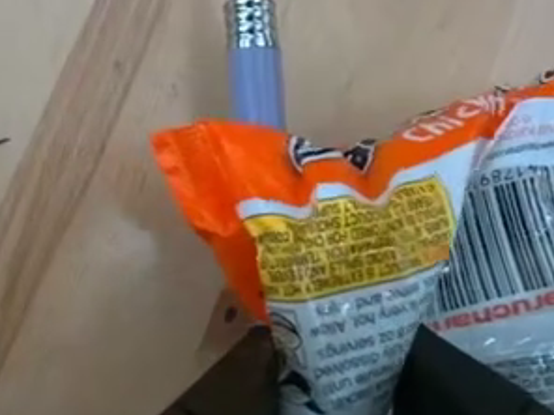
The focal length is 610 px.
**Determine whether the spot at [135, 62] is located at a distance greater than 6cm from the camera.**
yes

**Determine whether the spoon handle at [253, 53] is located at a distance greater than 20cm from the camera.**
no

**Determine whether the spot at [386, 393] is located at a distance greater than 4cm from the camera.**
yes

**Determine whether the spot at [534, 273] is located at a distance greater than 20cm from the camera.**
no

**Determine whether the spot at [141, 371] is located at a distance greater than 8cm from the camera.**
yes

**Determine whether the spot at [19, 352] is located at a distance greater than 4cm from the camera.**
yes

